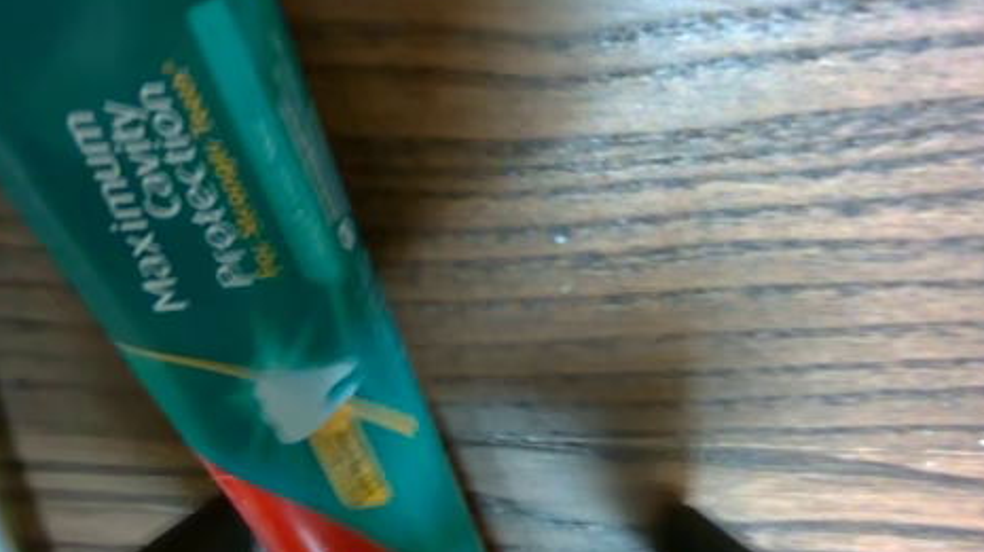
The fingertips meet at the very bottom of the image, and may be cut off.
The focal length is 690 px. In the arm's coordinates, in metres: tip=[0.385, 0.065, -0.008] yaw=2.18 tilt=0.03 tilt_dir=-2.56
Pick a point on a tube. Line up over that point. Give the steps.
Tube: at (79, 22)
Spot straight below the gripper: (446, 530)
Gap right in the image: about -0.029 m
Gap up in the image: about 0.067 m
Image right, in the arm's axes = (cos(yaw), sin(yaw)) = (cos(2.18), sin(2.18)) = (-0.572, 0.820)
Image up, in the arm's axes = (-sin(yaw), cos(yaw)) = (-0.820, -0.572)
Move = gap right * image right + gap up * image up = -0.029 * (-0.572, 0.820) + 0.067 * (-0.820, -0.572) = (-0.038, -0.062) m
New position = tip + move = (0.385, 0.065) + (-0.038, -0.062) = (0.347, 0.003) m
Length of the move = sqrt((-0.038)^2 + (-0.062)^2) = 0.073 m
Lined up before the move (within 0.02 m)? 0.073 >= 0.02, so no
